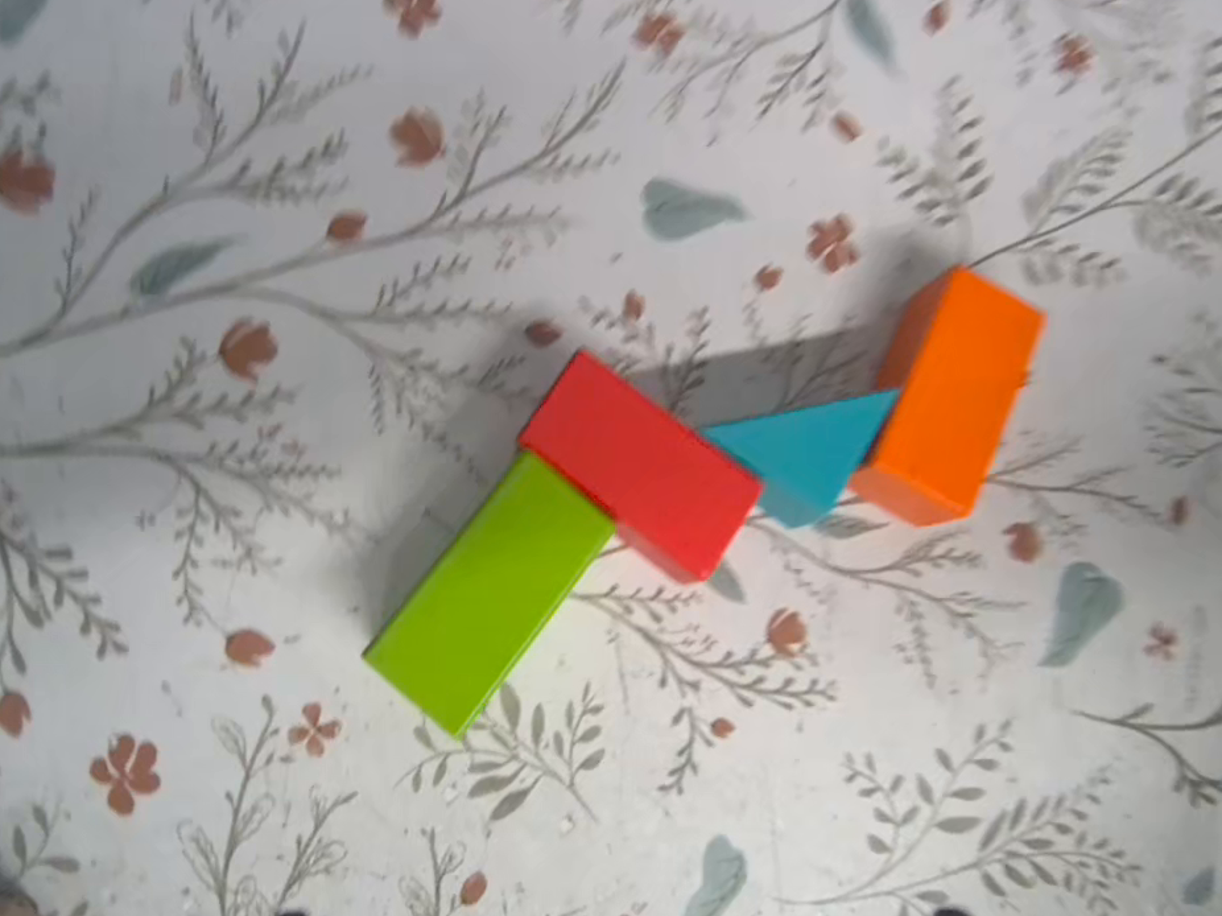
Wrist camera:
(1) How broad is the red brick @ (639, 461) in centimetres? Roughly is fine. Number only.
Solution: 3
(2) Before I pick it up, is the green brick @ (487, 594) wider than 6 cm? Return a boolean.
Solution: False
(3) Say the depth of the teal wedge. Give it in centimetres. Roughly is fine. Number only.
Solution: 23
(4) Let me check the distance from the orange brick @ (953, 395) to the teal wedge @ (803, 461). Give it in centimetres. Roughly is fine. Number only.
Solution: 5
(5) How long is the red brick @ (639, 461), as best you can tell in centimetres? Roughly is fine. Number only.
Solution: 6
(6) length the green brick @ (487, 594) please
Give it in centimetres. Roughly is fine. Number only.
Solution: 6
